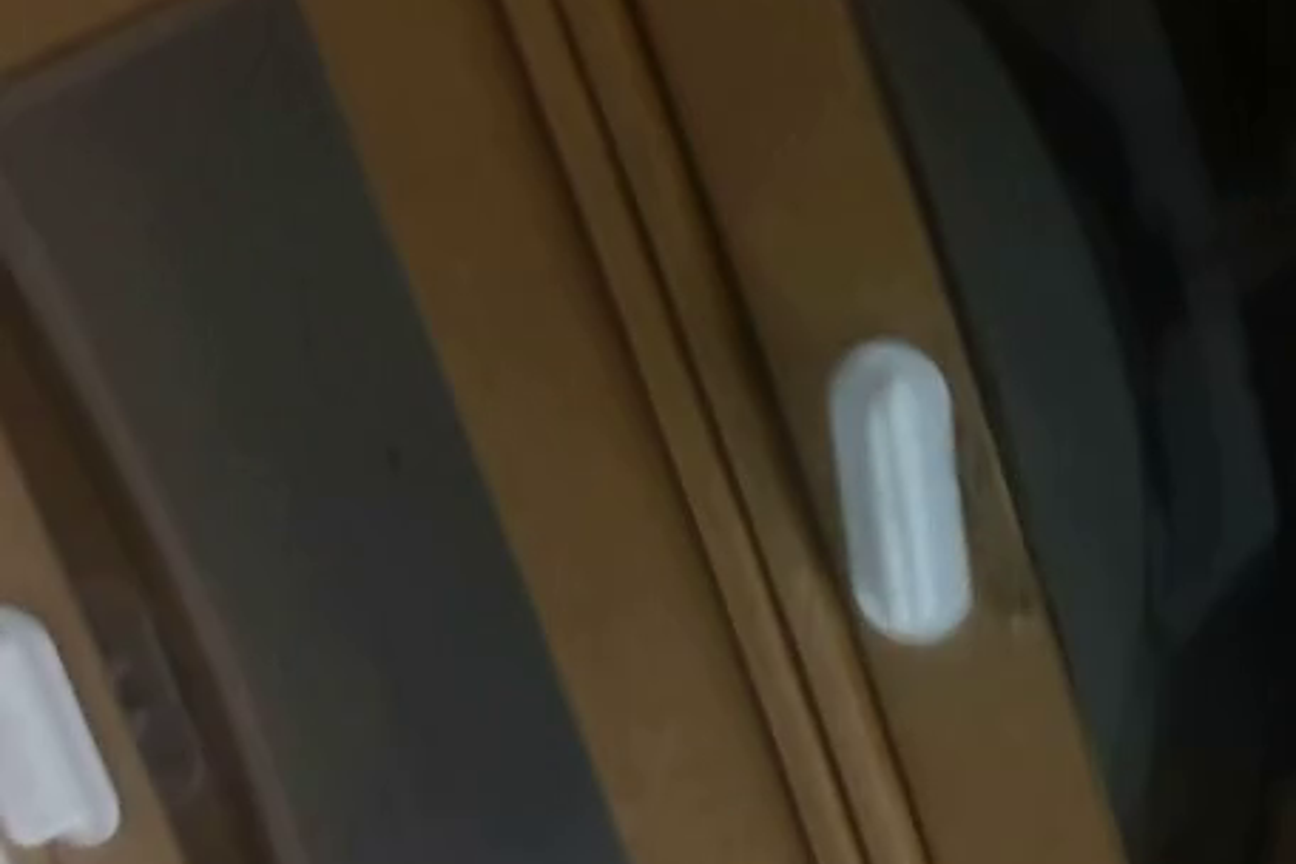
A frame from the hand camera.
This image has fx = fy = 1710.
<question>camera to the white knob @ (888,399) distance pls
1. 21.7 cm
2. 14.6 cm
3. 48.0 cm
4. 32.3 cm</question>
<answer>1</answer>
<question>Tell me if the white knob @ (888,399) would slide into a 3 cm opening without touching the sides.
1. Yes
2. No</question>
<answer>1</answer>
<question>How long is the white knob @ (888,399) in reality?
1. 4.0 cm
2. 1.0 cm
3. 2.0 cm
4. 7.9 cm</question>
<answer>1</answer>
